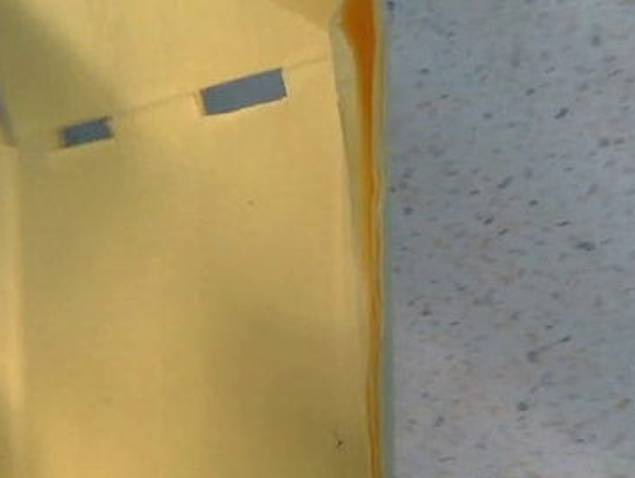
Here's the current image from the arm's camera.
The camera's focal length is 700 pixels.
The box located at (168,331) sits 19.0 cm from the camera.
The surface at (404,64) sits 22.5 cm from the camera.
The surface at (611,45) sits 25.1 cm from the camera.
